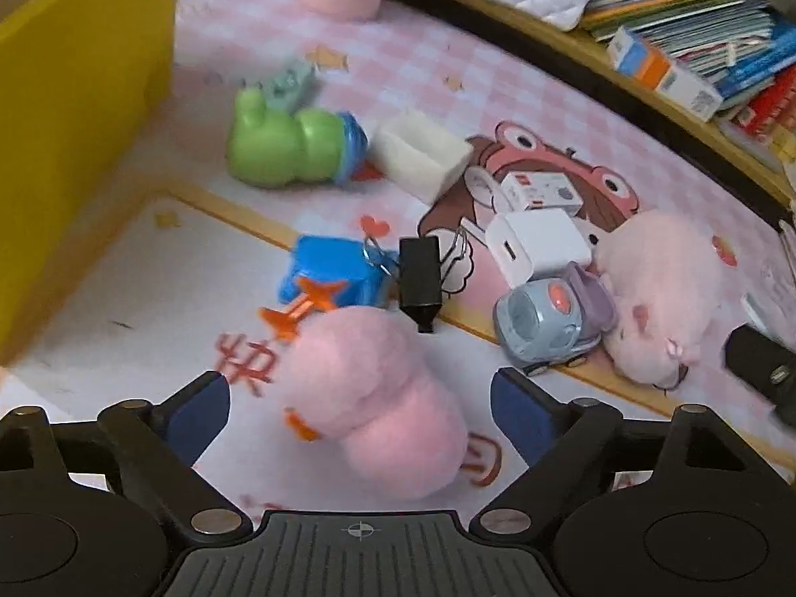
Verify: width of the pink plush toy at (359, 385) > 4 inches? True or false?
False
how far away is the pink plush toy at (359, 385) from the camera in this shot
6.3 inches
